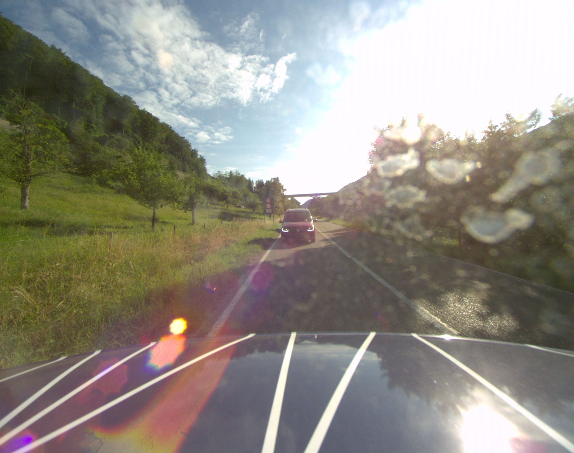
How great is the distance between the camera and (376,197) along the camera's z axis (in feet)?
55.4

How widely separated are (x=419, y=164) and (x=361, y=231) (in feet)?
20.8

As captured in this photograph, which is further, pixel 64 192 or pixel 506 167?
pixel 64 192

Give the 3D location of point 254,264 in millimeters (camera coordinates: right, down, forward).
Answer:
(-1051, 1258, 7980)

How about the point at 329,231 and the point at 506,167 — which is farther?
the point at 329,231

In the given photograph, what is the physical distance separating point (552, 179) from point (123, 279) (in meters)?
11.9

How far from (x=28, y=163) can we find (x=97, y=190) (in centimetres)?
2179

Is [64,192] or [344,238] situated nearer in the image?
[344,238]

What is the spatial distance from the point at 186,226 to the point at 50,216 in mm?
10415

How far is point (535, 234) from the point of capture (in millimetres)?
7231

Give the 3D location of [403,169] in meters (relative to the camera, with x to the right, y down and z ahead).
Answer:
(8.36, -4.05, 16.20)

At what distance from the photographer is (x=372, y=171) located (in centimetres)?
1498

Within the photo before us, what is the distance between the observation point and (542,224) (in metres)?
7.08

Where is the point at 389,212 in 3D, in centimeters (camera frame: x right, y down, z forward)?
(759, -107, 1695)

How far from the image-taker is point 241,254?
9.02 m

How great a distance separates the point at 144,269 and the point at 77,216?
47.5 ft

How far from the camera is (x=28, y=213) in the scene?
46.5ft

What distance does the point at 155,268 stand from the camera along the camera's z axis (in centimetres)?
610

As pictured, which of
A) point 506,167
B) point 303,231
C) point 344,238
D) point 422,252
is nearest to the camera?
point 506,167

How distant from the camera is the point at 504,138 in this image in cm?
796

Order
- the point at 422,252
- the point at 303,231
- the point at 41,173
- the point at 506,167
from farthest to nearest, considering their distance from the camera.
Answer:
1. the point at 41,173
2. the point at 303,231
3. the point at 422,252
4. the point at 506,167

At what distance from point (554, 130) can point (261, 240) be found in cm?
1308

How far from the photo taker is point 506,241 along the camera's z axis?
29.1 ft
